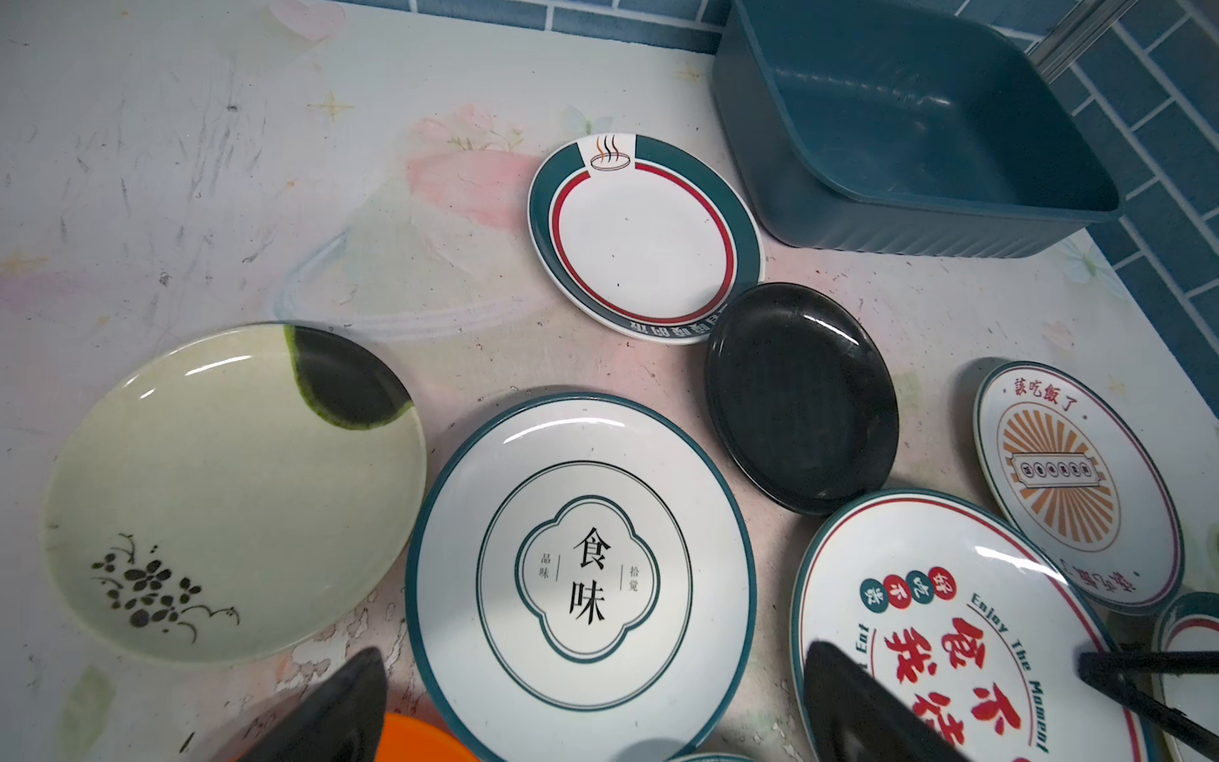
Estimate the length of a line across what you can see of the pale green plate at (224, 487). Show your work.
Actual span ≈ 15.0 cm
Edges: (168, 353), (301, 639)
Span in the image = √((301 - 168)² + (639 - 353)²) = 315 px
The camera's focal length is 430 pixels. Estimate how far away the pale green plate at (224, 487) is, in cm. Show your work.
Distance = focal length × actual span / span in the image = 430 × 15.0 / 315 = 20.5 cm
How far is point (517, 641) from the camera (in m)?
0.216
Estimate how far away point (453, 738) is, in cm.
19.5
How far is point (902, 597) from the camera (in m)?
0.275
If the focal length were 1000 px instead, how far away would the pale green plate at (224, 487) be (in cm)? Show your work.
Distance = focal length × actual span / span in the image = 1000 × 15.0 / 315 = 47.6 cm
